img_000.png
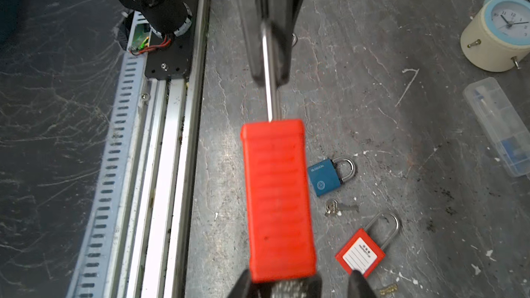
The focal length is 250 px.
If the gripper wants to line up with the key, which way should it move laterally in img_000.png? Right.
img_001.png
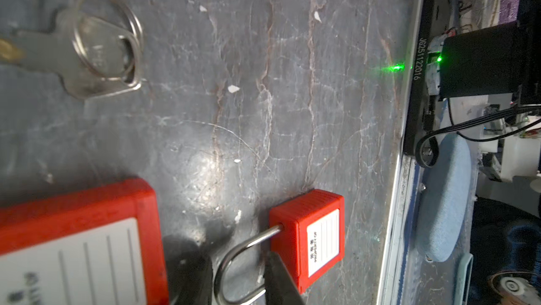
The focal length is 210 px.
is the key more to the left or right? Left.
